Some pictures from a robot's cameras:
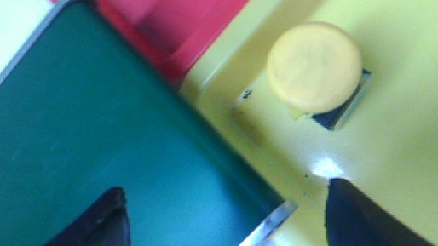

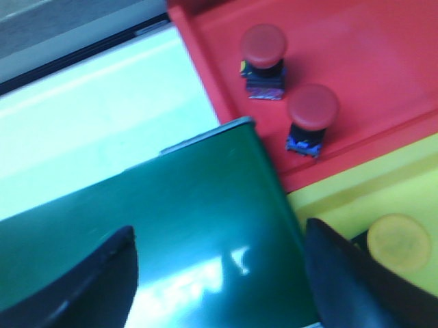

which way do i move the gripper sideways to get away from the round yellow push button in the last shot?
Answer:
left
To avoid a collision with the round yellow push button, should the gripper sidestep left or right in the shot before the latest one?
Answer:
left
